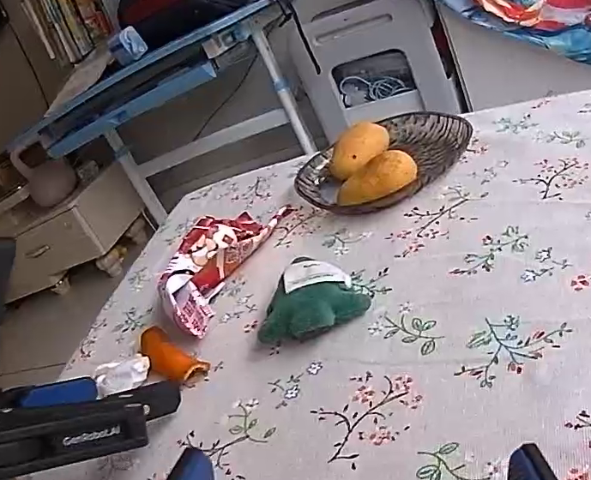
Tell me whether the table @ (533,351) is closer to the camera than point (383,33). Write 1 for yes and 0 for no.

1

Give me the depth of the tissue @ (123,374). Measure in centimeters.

About 31.6 centimeters.

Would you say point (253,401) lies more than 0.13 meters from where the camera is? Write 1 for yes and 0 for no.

1

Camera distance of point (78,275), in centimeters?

About 188.1 centimeters.

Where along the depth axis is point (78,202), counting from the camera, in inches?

About 61.3 inches.

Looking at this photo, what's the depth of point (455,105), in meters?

About 1.259 meters.

